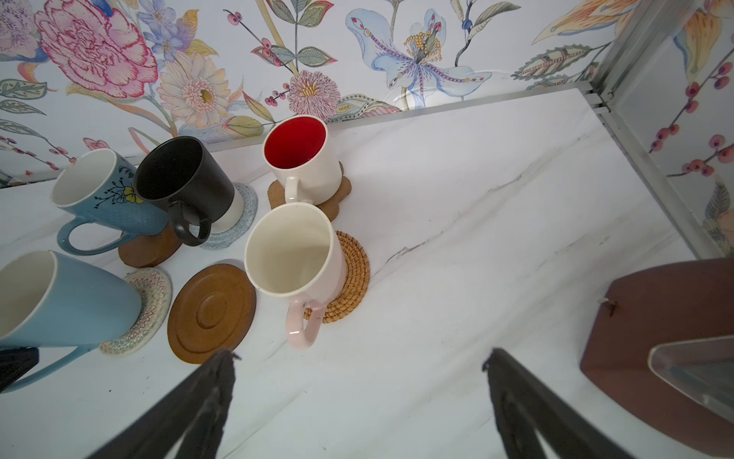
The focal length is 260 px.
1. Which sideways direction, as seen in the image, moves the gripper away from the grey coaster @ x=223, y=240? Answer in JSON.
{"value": "right"}
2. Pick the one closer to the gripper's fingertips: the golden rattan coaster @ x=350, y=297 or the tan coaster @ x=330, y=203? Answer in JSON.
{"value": "golden rattan coaster"}
